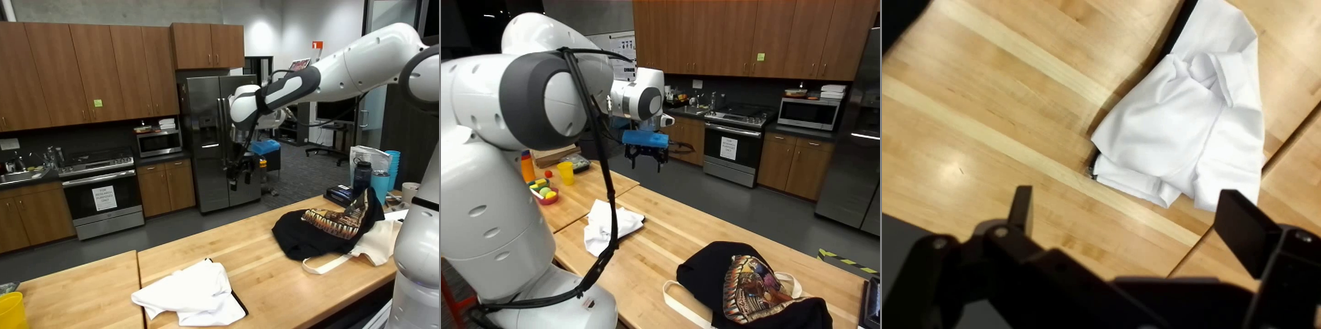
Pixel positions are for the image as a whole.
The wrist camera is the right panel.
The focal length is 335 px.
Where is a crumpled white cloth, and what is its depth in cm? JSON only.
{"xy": [1175, 128], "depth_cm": 47.0}
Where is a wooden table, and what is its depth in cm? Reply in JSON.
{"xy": [991, 114], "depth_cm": 47.0}
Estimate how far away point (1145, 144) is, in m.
0.477
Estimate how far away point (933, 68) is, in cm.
43.5
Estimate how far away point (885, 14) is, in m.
0.368
